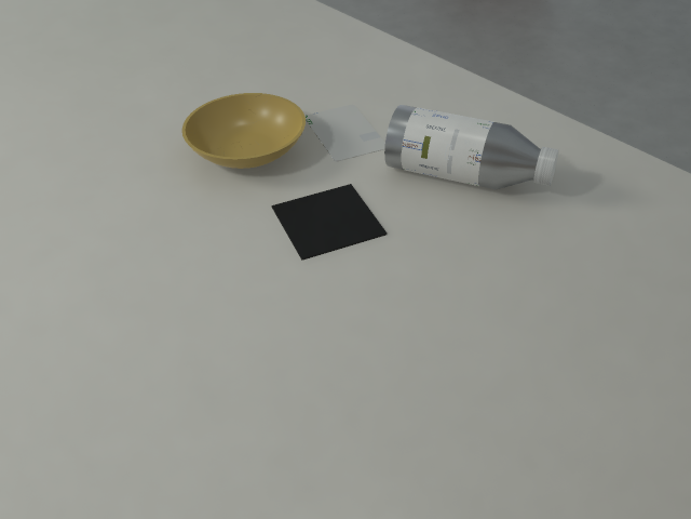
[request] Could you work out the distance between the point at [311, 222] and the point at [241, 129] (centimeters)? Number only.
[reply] 16
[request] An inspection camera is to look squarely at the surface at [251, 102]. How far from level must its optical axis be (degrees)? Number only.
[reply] 30
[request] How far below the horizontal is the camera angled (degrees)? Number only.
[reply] 42
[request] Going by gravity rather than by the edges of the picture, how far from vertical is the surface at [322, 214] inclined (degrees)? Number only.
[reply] 90
